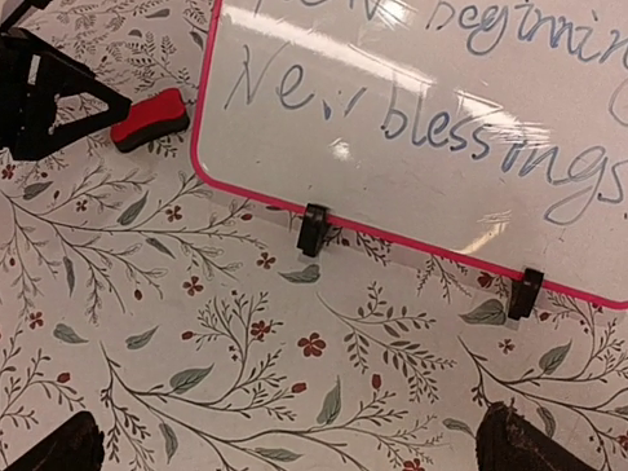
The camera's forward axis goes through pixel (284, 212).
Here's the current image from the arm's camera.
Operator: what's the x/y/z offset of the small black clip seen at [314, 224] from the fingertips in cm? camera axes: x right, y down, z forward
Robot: (1.9, -4.4, 19.2)
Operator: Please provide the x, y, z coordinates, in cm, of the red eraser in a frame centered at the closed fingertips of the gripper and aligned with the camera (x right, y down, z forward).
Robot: (-10.7, -13.3, 26.5)
